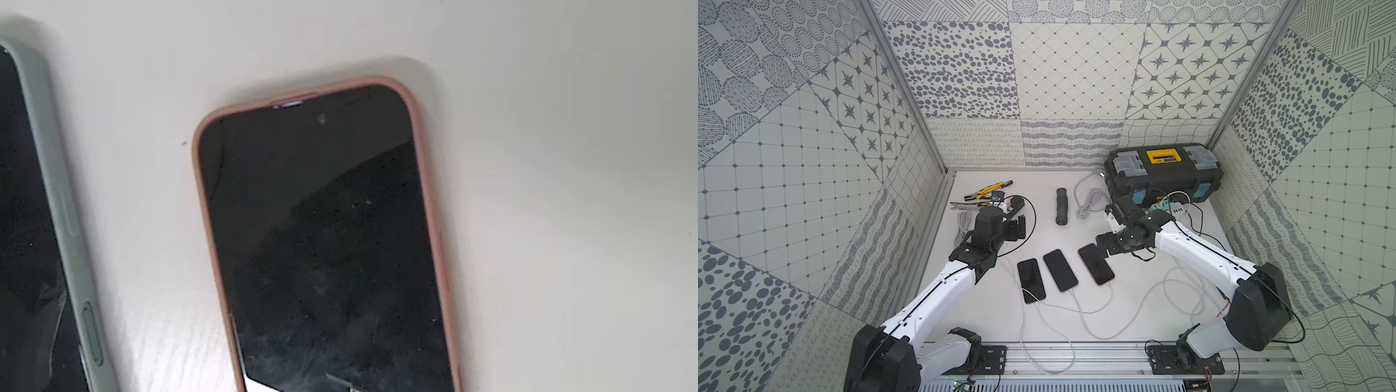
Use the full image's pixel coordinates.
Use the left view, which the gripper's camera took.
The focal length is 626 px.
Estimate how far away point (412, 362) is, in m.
0.198
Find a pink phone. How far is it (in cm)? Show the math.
Position in the image: (336, 324)
Edges: (232, 351), (453, 315)
Size in pixels = sqrt((453 - 232)^2 + (351 - 315)^2) = 224 px
Real size: about 7.4 cm
Depth = focal length * real size / size in pixels = 626 * 7.4 / 224 = 20.7 cm
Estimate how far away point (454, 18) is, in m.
0.195
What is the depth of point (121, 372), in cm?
22.4
